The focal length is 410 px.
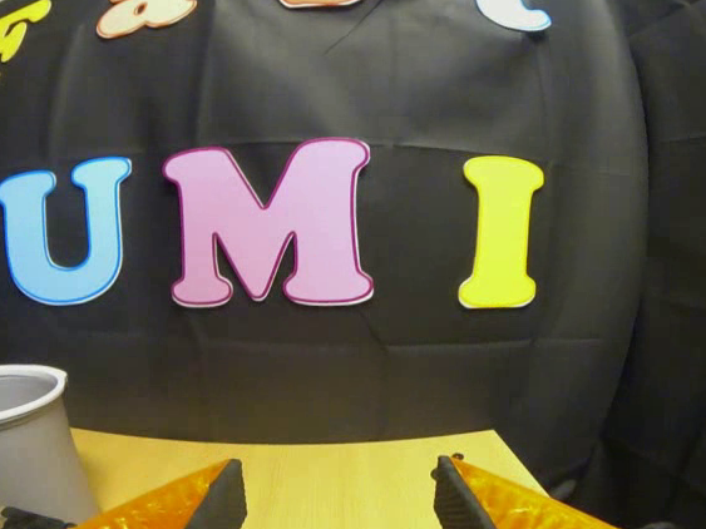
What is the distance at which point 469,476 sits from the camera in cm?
11.7

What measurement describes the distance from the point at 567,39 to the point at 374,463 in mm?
1064

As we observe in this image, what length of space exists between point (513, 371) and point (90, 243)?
2.797 ft

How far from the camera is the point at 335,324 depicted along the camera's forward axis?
2.221ft

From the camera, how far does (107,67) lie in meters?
0.585

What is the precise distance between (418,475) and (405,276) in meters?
0.387

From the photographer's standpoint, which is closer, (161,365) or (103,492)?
(103,492)

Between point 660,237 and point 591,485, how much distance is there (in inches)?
28.49

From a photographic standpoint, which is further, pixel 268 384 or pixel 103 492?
pixel 268 384

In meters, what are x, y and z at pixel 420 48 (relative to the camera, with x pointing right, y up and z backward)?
(0.129, 0.455, -0.636)

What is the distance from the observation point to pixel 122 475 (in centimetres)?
51.7

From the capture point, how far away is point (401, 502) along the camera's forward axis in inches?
19.49

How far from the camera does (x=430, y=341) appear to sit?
0.696 metres

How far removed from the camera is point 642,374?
70.0 cm

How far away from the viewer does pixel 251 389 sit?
2.232 ft

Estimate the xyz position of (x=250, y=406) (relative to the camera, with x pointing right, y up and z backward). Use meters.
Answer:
(-0.190, -0.299, -0.686)
